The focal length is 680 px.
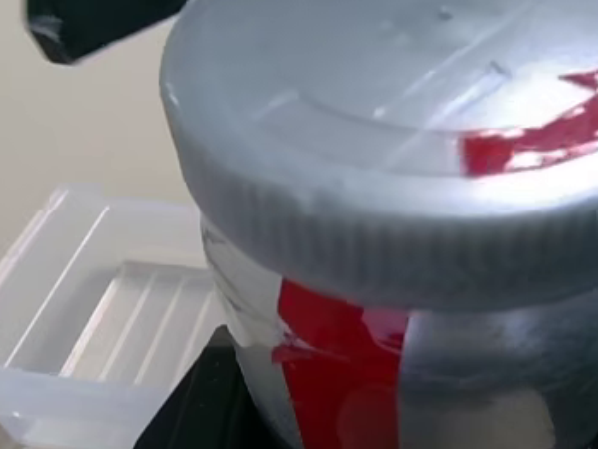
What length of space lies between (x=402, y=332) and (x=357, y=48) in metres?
0.027

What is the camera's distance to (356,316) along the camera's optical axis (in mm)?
60

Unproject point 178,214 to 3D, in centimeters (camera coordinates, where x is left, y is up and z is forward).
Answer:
(5.0, 0.4, 29.3)

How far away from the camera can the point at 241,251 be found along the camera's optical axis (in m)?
0.063

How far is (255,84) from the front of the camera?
0.209ft

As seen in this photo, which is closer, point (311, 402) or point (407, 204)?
point (407, 204)

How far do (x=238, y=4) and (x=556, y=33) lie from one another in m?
0.032

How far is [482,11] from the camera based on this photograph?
0.067 meters

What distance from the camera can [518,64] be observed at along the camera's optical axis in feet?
0.199

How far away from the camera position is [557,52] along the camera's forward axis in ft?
0.201

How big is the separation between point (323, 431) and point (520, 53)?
0.045 m

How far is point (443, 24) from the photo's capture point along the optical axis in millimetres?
66

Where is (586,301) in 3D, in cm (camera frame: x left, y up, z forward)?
(-2.6, -0.7, 5.8)

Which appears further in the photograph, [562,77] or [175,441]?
[175,441]

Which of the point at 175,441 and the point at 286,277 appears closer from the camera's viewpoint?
the point at 286,277

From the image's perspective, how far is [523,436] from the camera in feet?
0.231

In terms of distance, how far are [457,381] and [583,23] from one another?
0.036 meters

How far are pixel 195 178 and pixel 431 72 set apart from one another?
23mm

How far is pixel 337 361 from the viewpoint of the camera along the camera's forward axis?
0.065 metres

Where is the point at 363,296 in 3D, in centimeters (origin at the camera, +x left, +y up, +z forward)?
(-0.6, -0.6, 5.7)

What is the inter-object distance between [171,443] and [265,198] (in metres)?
0.042
